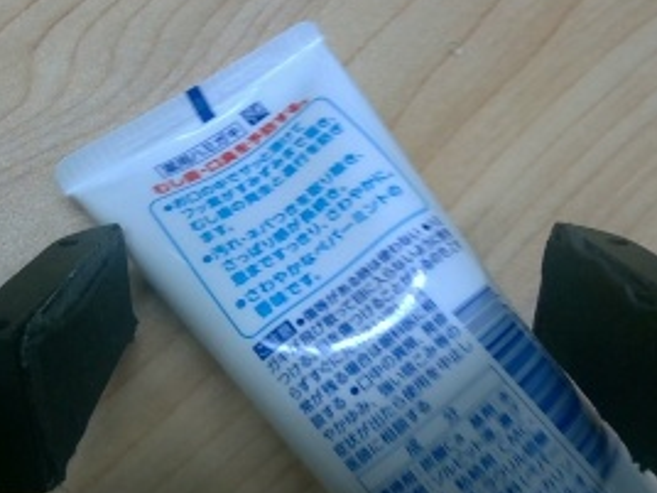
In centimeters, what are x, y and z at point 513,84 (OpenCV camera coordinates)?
(4.4, -3.8, 13.0)

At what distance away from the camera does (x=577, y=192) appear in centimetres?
12.7

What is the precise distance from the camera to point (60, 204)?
0.333 ft

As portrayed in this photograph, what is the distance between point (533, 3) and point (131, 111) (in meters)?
0.102

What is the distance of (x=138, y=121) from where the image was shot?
0.335 ft

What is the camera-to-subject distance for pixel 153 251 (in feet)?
0.285

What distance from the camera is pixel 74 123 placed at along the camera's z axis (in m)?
0.106

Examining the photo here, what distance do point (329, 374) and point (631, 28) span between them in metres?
0.124

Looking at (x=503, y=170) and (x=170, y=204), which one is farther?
(x=503, y=170)

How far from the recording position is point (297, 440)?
0.082 metres

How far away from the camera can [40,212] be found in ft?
0.329

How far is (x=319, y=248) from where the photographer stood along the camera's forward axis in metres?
0.085

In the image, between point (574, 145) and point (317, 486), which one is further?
point (574, 145)

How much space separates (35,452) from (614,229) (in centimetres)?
12.4

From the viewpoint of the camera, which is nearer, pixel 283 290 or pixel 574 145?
pixel 283 290

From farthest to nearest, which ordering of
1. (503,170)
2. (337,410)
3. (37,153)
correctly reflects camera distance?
1. (503,170)
2. (37,153)
3. (337,410)

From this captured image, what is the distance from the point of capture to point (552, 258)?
0.093m

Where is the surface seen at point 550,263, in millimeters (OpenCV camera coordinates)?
(38, 3, 93)

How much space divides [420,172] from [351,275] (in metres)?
0.045

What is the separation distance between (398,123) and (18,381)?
0.092m

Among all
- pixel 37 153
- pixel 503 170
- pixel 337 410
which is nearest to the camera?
pixel 337 410

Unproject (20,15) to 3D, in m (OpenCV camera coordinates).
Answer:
(-0.065, -0.049, 0.109)

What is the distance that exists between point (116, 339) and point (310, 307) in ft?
0.102
